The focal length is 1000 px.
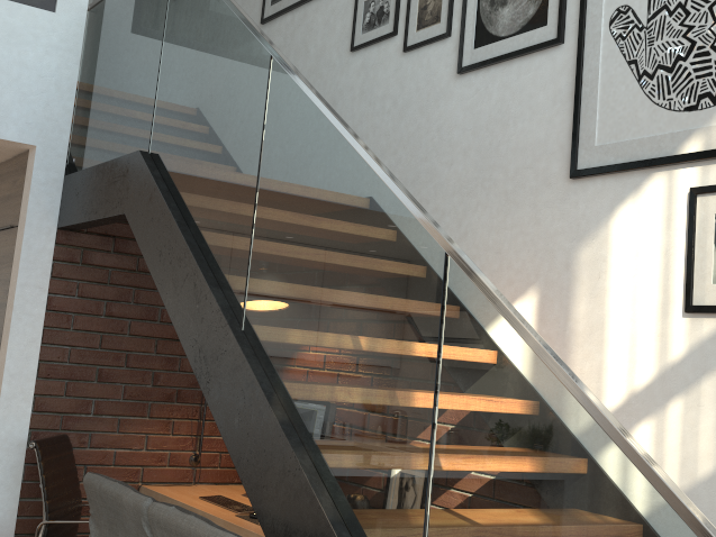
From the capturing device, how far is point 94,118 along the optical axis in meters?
4.91

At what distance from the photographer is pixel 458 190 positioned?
4285mm

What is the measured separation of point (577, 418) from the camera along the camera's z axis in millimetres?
1991

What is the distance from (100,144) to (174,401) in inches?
57.3

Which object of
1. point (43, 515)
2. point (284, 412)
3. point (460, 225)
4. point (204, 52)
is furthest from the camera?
point (43, 515)

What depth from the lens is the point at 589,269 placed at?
3.59 metres

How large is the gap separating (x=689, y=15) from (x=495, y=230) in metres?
1.16

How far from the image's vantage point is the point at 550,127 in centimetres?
385

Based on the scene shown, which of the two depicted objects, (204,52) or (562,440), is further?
(204,52)

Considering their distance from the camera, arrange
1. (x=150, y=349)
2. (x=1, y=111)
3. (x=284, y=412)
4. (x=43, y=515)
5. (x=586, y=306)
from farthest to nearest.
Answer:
1. (x=150, y=349)
2. (x=1, y=111)
3. (x=43, y=515)
4. (x=586, y=306)
5. (x=284, y=412)

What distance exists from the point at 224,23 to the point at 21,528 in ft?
8.95

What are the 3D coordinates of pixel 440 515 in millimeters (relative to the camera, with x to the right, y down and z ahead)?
(187, 561, 2309)

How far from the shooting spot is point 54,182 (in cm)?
504

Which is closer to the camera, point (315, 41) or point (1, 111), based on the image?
point (1, 111)

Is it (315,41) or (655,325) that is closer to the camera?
(655,325)

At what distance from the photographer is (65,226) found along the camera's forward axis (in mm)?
4934

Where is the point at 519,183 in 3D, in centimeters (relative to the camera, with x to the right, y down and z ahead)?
(65, -34, 396)

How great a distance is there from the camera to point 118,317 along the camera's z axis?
5215 millimetres

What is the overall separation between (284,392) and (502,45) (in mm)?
1921

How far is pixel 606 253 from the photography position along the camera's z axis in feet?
11.6

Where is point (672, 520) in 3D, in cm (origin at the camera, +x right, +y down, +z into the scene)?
(55, 44, 177)

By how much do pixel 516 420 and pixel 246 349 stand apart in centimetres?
124

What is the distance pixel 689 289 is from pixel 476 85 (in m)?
1.48
